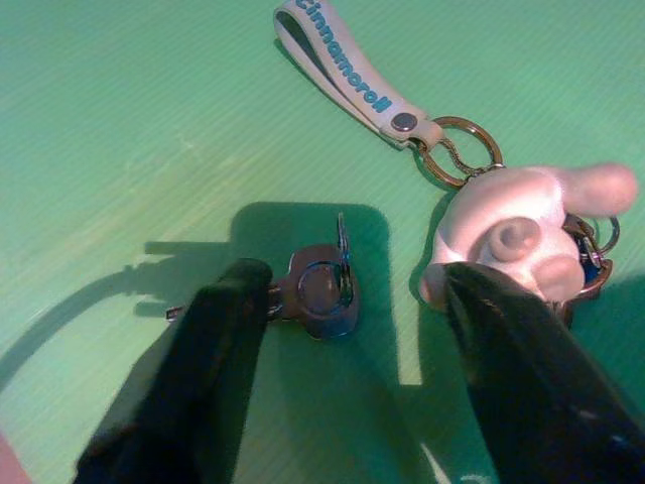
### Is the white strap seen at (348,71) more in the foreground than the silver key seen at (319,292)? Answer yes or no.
no

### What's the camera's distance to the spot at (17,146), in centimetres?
The spot at (17,146) sits about 14.2 centimetres away.

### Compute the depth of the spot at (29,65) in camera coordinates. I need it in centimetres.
15.5 centimetres, roughly.

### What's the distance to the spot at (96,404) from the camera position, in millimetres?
Estimated at 112 millimetres.

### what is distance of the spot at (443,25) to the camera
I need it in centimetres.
Close to 15.9 centimetres.

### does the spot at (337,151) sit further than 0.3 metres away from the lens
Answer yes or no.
no

